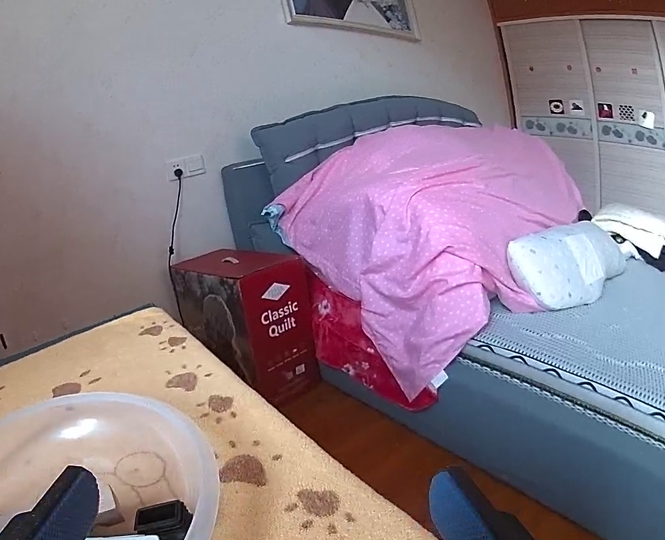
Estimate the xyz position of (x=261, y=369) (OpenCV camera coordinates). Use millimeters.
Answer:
(-239, 336, 1352)

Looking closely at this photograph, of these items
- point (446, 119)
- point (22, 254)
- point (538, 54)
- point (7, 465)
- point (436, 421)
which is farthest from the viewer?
point (538, 54)

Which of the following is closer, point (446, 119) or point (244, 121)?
point (244, 121)

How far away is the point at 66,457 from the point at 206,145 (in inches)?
65.16

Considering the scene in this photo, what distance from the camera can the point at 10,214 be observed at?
1.207m

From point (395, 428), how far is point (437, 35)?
2.647 metres

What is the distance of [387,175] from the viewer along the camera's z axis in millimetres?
1296

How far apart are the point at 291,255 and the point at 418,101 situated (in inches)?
54.27

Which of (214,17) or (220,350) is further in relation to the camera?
(214,17)

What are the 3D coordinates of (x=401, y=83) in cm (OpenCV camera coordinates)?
(46.4, -118.8, 239.6)

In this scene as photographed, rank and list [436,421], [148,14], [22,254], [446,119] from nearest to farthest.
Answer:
[436,421]
[22,254]
[148,14]
[446,119]

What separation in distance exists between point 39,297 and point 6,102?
819 millimetres

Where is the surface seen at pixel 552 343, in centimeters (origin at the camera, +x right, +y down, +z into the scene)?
(56.6, 15.8, 93.3)

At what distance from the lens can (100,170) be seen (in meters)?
1.421

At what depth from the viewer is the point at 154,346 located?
0.398 metres

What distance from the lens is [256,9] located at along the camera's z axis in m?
1.746

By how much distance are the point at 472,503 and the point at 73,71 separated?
1.819m

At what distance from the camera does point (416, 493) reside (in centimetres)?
99.0

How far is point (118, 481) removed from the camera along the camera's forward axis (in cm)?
21.1

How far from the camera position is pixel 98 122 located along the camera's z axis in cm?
139.0

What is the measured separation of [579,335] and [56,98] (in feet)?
6.336

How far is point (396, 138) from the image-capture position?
1.570 metres

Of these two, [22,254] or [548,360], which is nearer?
[548,360]
